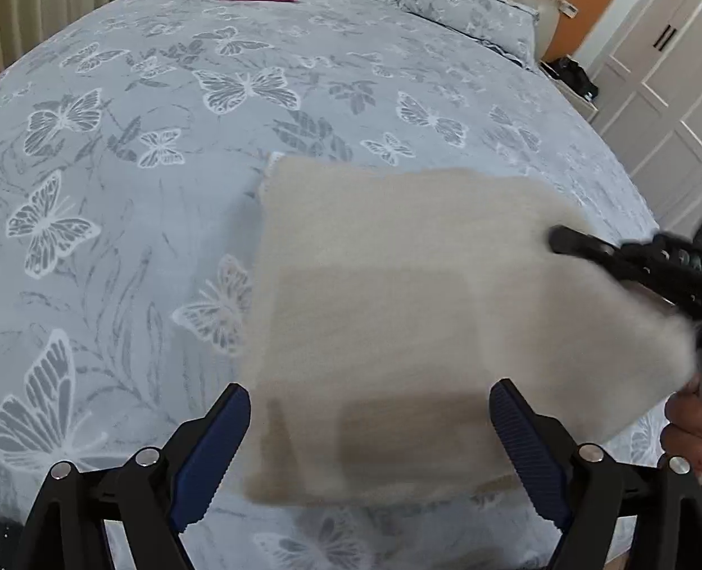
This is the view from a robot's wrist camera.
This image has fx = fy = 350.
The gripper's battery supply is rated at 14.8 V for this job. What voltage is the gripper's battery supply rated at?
The gripper's battery supply is rated at 14.8 V.
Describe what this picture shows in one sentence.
A beige piece of cloth lies on a bed with a butterfly-print cover, with a gripper's jaws in the foreground and part of a second black tool and a hand at the right.
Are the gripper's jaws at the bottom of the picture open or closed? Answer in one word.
Open
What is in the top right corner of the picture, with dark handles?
A white paneled wardrobe
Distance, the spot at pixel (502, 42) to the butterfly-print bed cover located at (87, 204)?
60.7 in
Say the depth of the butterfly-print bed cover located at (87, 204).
9.5 in
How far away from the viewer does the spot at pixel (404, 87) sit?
21.3 in
